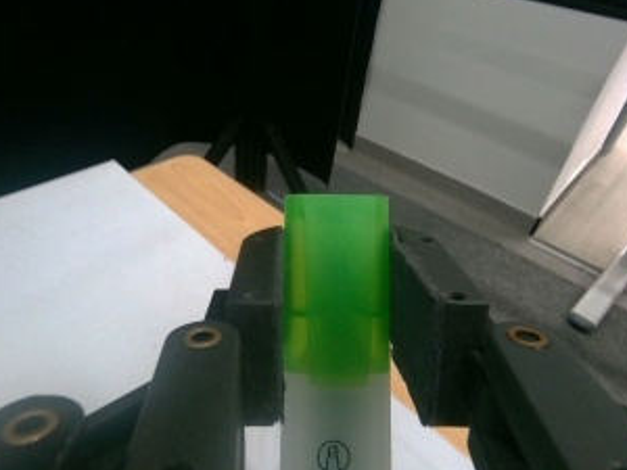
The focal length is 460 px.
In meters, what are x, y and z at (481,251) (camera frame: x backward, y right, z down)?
(-1.457, 0.531, 0.053)

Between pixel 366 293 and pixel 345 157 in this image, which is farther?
pixel 345 157

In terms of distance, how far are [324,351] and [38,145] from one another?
973 millimetres

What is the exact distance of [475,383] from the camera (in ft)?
0.228

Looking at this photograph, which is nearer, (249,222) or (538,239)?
(249,222)

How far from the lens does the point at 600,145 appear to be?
6.589ft

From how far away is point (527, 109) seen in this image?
140.9cm

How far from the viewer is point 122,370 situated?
289 mm

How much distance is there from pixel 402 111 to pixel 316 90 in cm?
54.5

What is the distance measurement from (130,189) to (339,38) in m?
0.872

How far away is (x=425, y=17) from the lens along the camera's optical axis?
4.889ft

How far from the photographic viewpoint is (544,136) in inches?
55.55

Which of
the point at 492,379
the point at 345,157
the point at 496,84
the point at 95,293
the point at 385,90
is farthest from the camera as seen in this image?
the point at 345,157

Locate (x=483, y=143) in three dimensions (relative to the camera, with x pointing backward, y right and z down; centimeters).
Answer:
(-154.5, 56.9, -30.8)

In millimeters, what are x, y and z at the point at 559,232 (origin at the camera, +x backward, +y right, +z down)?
(-1586, 841, -7)

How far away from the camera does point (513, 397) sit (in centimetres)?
5.8

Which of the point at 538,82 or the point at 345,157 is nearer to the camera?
the point at 538,82

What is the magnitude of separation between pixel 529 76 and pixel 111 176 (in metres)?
1.307

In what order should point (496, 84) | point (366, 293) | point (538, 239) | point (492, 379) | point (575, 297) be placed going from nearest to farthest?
point (492, 379), point (366, 293), point (575, 297), point (496, 84), point (538, 239)

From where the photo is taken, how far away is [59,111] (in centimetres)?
87.3

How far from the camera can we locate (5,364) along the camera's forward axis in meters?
0.282

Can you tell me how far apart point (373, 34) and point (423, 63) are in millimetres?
209

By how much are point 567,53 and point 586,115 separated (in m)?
0.184
